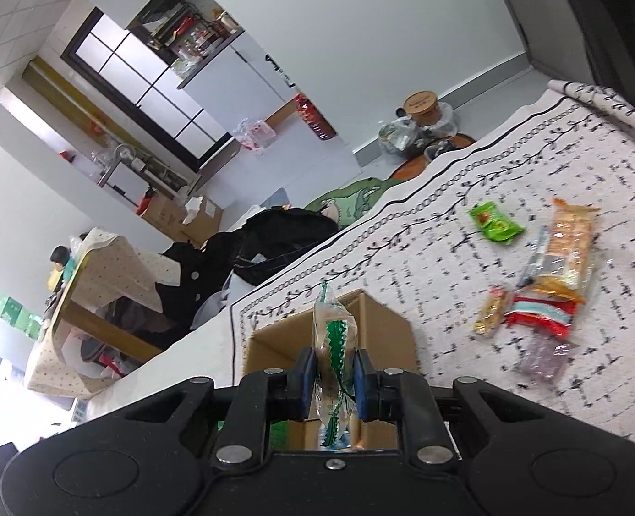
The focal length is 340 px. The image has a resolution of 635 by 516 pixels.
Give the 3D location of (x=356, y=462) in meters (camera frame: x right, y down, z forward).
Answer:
(0.007, 0.037, 0.054)

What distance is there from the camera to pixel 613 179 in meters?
0.250

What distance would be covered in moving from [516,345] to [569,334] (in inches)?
2.02

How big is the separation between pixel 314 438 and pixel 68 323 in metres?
0.946

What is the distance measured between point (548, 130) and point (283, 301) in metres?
0.439

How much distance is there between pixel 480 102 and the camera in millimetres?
1161

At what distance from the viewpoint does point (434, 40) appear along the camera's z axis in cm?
105.1

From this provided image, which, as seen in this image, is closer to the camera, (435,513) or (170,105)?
(435,513)

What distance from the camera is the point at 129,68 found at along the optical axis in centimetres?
230.5

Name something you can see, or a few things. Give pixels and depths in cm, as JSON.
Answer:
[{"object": "patterned cloth", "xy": [624, 301], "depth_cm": 20.1}, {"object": "box", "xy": [371, 329], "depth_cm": 26.8}, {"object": "small green packet", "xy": [495, 223], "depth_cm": 31.3}]

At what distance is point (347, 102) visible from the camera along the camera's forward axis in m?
1.240

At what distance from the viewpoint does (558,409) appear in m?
0.204

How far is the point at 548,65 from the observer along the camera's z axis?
0.956 m

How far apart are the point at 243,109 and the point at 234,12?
1411 millimetres

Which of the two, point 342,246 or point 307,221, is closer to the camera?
point 342,246

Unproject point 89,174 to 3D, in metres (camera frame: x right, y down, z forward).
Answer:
(-1.940, -0.719, 2.364)

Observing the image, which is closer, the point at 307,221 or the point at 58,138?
the point at 307,221

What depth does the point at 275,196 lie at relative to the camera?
1.739 m
